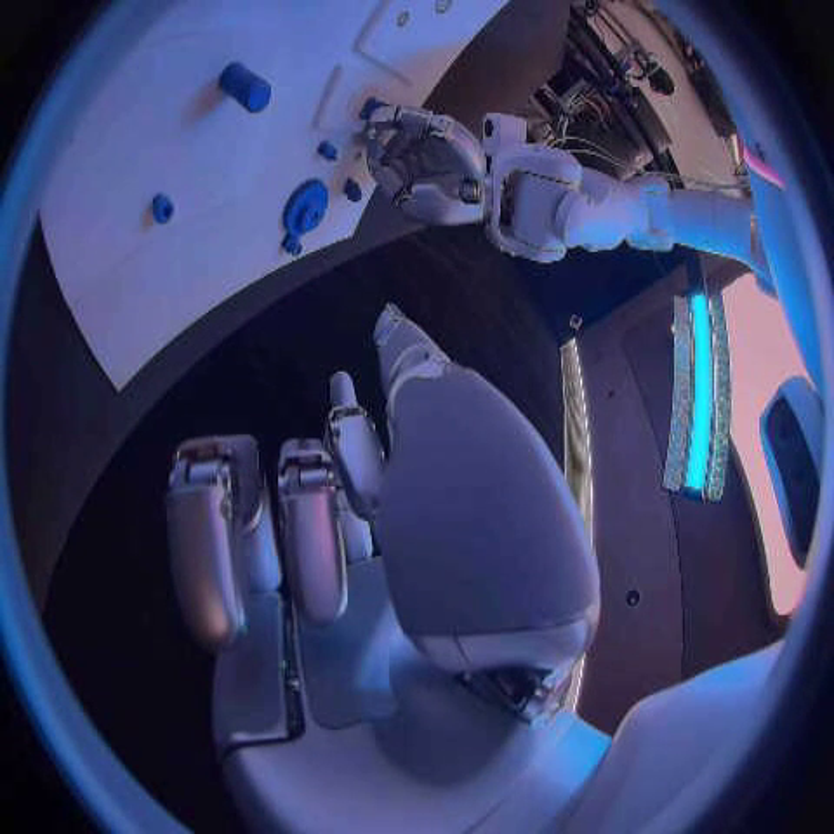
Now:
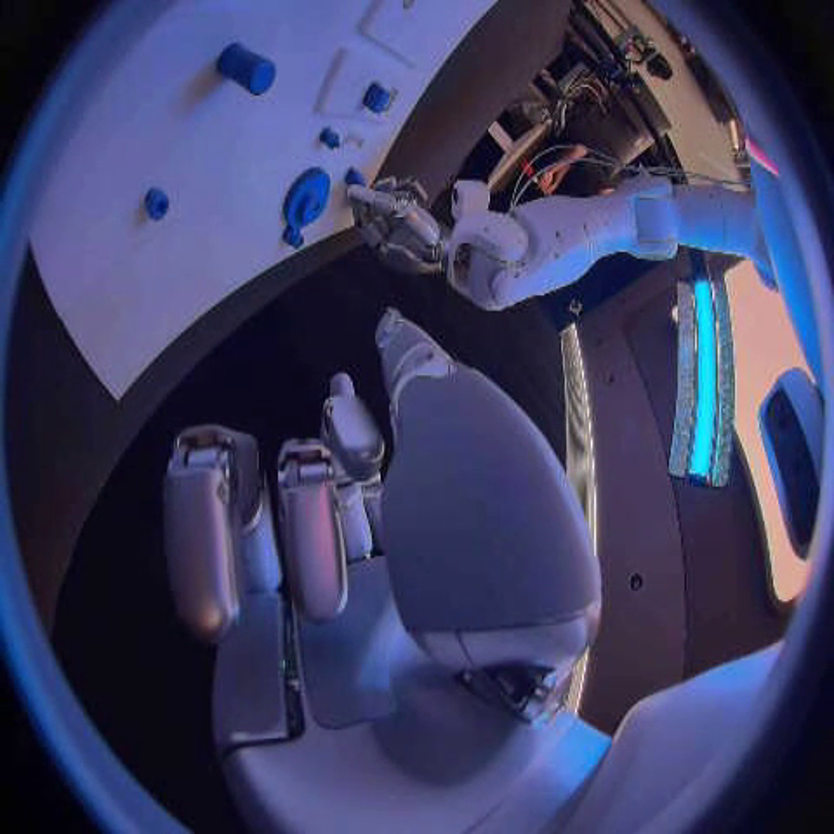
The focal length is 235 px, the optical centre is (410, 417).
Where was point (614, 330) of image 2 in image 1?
[614, 346]
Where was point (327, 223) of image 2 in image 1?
[326, 232]
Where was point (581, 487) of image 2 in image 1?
[578, 502]
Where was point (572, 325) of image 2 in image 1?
[572, 341]
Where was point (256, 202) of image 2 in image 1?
[257, 210]
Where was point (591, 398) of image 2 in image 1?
[590, 413]
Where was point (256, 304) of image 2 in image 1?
[256, 308]
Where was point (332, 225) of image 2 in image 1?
[331, 234]
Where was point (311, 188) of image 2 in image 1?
[310, 198]
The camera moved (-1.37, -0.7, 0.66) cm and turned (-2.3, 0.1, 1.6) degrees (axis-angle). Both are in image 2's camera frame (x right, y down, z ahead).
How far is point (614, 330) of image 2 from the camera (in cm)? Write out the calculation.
In image 1: (614, 346)
Lens distortion: too large to triangulate
Depth ≈ 172.7 cm
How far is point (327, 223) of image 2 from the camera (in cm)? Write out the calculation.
In image 1: (326, 232)
Lens distortion: too large to triangulate
Depth ≈ 28.9 cm
